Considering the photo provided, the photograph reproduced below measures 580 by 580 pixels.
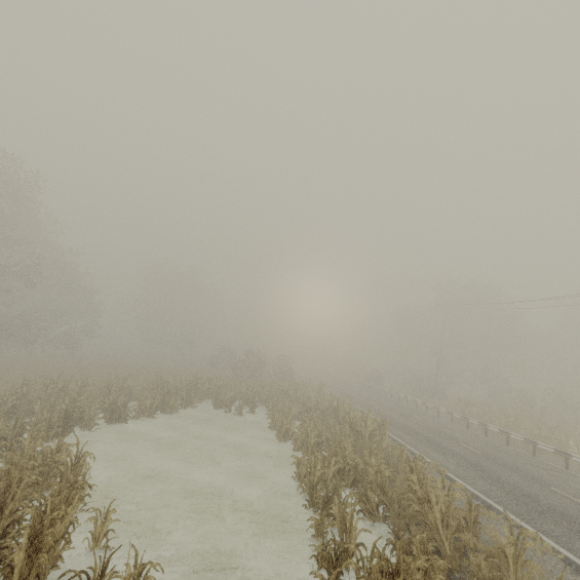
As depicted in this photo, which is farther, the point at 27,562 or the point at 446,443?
the point at 446,443

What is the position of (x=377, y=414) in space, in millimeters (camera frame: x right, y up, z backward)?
(6778, -9664, -25123)

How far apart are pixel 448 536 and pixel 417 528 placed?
105 centimetres

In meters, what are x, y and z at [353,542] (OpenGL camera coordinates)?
(1.49, -5.90, -7.57)

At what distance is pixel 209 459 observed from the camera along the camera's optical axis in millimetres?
14900

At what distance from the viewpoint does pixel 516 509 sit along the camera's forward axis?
34.3 ft

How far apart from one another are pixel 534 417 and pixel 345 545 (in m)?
29.2

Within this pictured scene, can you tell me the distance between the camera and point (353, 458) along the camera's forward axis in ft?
39.0

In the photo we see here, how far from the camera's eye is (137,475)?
12462 mm

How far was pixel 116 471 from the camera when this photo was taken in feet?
41.5

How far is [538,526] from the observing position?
948cm

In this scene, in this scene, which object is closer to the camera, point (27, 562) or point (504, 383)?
point (27, 562)

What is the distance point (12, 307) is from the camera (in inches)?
1344

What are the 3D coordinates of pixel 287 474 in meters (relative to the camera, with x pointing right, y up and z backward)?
(-0.07, -7.95, -14.03)

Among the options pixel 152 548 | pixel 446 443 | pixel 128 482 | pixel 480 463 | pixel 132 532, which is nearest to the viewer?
pixel 152 548

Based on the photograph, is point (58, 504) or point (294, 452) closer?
point (58, 504)

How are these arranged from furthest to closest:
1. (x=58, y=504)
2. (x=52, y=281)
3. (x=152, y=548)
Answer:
(x=52, y=281) → (x=152, y=548) → (x=58, y=504)
